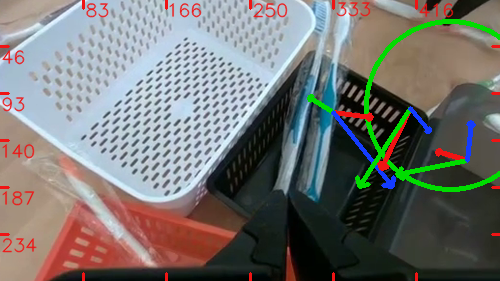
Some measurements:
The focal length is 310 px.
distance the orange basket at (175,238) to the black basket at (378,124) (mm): 196
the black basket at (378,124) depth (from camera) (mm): 278
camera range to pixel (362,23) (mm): 370
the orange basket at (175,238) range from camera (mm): 202
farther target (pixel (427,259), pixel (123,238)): pixel (427,259)
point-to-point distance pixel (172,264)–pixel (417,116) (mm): 221
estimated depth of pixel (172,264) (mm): 222
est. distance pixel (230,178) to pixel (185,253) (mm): 62
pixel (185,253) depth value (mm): 219
